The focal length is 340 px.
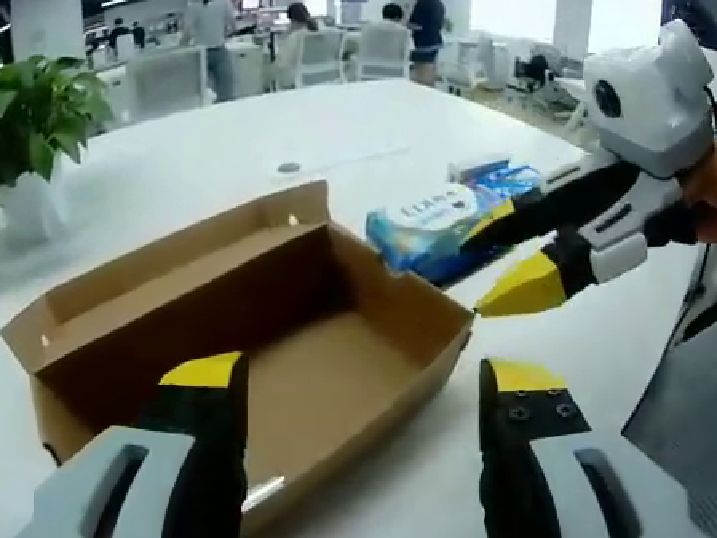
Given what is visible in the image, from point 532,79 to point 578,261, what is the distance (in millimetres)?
4939

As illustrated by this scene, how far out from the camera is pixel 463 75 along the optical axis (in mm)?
3270

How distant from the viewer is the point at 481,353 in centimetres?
29.7

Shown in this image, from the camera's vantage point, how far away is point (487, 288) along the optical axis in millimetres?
359

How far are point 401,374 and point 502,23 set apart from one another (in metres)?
5.955

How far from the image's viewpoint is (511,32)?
4018 mm

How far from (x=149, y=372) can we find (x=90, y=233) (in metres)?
0.342

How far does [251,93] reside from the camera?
277.5 centimetres

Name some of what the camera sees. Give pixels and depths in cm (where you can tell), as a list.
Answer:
- blue tissue pack [443, 216]: 34.7 cm
- white table [308, 152]: 61.6 cm
- potted plant [18, 142]

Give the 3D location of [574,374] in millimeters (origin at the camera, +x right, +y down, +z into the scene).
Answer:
(205, 109, 269)

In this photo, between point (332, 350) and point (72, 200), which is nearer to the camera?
point (332, 350)

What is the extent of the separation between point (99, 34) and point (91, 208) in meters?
6.158

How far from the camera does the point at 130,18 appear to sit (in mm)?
3583

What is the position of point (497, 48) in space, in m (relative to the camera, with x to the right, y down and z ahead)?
(1.861, -2.807, 3.475)

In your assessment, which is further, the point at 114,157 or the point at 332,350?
the point at 114,157

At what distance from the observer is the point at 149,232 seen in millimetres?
419

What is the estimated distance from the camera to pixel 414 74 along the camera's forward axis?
10.506 feet

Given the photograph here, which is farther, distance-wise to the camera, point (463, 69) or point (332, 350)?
point (463, 69)
